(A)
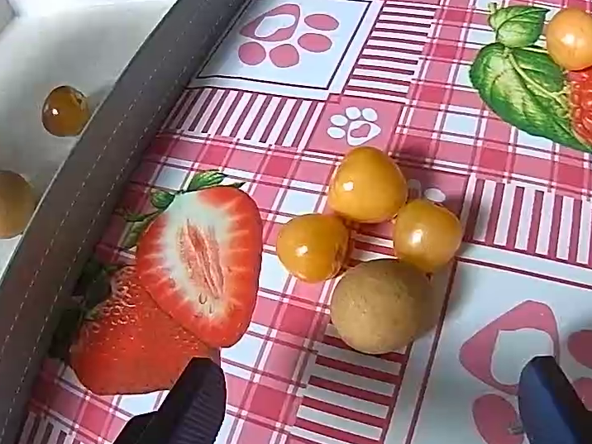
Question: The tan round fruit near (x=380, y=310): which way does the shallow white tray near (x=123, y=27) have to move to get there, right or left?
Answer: right

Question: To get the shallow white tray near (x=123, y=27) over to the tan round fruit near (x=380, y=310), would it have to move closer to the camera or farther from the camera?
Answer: closer

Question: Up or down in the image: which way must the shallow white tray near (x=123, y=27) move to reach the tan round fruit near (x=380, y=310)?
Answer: down

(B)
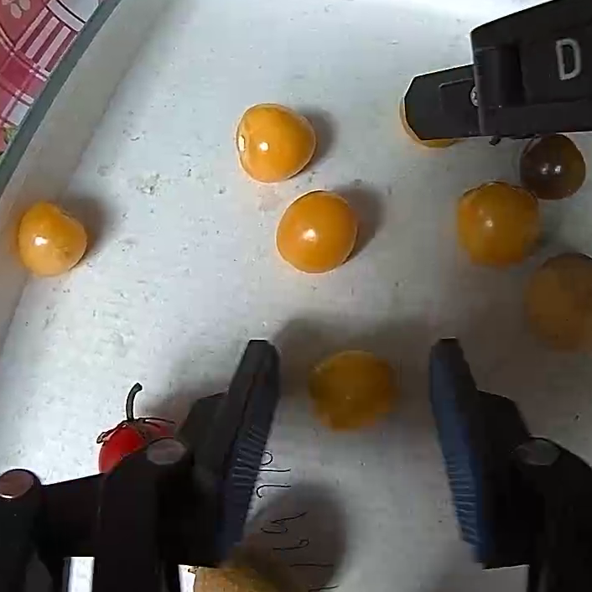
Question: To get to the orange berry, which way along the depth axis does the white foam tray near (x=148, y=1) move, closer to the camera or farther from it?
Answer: closer

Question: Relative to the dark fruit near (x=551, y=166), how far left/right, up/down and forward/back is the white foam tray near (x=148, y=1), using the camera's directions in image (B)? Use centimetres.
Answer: left by 14.6; up by 7.1; forward by 2.6

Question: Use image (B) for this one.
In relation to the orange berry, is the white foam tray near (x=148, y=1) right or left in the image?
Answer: left

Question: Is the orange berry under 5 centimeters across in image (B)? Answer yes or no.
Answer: yes

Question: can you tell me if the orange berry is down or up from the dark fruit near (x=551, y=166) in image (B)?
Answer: down

